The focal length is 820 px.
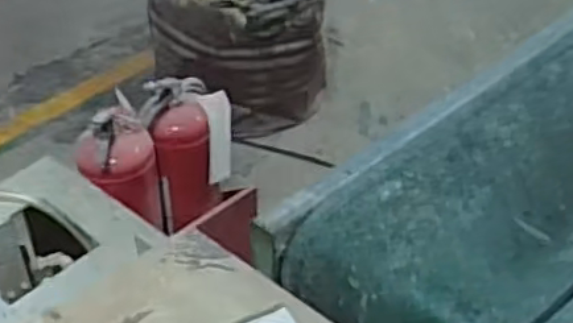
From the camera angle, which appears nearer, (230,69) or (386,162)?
(386,162)

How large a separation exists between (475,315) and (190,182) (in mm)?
790

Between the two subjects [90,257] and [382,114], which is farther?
[382,114]

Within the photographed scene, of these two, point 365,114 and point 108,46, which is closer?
point 365,114

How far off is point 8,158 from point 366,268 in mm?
1521

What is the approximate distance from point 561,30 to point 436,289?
720mm

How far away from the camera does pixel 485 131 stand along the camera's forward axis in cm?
129.0

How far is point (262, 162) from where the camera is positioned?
7.352 feet

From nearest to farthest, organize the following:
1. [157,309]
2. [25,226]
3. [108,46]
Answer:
[157,309] < [25,226] < [108,46]

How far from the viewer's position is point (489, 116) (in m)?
1.318

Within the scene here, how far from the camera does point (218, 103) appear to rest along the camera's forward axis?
1.671 meters

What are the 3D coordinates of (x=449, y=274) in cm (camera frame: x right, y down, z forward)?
(21.4, 15.0, 109.8)

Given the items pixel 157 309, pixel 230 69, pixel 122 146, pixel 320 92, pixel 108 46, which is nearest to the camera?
pixel 157 309

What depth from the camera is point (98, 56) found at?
9.189 ft

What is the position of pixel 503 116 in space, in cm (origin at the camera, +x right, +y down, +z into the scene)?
(33.6, -6.9, 131.3)

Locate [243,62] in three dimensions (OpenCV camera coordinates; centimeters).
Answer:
(-12.0, -27.1, 226.9)

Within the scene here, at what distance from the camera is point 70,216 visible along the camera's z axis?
117.2cm

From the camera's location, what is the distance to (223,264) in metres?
0.992

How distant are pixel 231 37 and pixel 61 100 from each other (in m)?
0.730

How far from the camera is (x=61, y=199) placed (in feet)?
3.930

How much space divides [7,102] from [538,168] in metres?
1.930

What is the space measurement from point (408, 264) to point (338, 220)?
0.125 m

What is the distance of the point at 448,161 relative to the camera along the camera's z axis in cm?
126.9
